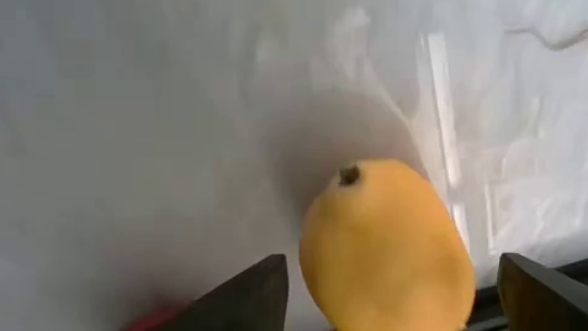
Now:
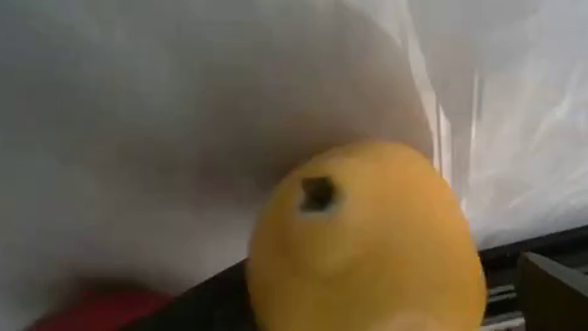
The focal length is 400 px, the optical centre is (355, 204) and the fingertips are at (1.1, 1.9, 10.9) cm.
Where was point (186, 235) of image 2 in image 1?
[242, 250]
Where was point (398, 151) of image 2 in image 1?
[401, 165]
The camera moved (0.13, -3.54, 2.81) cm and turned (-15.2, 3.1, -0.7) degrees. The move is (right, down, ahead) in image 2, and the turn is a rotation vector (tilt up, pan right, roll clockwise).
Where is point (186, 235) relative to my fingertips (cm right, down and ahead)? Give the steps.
Same point in image 1: (242, 250)
Lens distortion: small
Corrected for the turn = (242, 250) rotated by (15.2, -3.1, 0.7) degrees = (218, 142)
Disparity in y = 142 − 235 = -93 px
Pixels from centre = 142 − 204 = -62 px
Depth = (focal length × move down − pixels from centre × move ahead) / disparity = (400 × (-3.54) − (-62) × 2.81) / (-93) = (-1416 − (-174.22)) / (-93) = -1241.78 / (-93) = 13.4 cm
Right of the camera = (x − centre x) × depth / focal length = (186 − 355) × 13.4 / 400 = -5.7 cm
Down from the camera = (y − centre y) × depth / focal length = (235 − 204) × 13.4 / 400 = 1.0 cm
Offset = (right, down, depth) − fingertips = (-5.7, 1.0, 13.4) − (1.1, 1.9, 10.9) = (-6.8, -0.9, 2.5) cm
Would closing now pinch that exact spot? no
